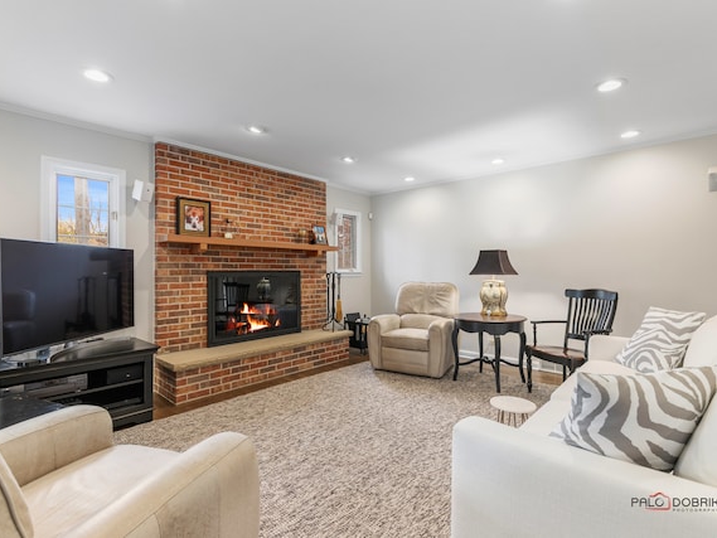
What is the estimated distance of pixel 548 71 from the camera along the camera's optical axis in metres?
2.28

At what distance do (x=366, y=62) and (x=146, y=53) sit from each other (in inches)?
47.7

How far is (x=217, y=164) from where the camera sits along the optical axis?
3.82 meters

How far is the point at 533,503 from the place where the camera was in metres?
1.09

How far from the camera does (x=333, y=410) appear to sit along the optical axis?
2.99 metres

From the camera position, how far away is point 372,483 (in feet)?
6.51

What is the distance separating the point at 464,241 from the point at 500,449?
12.8 feet

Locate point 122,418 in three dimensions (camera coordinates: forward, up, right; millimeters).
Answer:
(2645, -1067, -1678)

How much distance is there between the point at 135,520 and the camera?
2.65ft

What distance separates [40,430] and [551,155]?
14.5 ft

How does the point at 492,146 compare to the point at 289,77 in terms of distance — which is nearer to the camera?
the point at 289,77

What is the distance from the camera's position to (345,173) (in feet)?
15.3

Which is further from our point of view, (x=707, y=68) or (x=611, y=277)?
(x=611, y=277)

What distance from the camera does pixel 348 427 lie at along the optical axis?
105 inches

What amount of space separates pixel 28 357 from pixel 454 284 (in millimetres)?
4253

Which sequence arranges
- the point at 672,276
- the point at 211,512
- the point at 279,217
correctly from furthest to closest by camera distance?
the point at 279,217 > the point at 672,276 > the point at 211,512

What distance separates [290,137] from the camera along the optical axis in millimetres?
3411

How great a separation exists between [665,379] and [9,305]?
120 inches

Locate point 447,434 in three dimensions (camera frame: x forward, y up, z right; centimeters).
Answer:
(259, -112, 61)

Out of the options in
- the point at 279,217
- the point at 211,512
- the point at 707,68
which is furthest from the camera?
the point at 279,217

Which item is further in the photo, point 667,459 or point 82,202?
point 82,202

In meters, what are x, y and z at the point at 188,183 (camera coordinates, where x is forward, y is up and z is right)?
(3.60, 0.83, -1.64)

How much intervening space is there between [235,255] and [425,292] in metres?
2.23
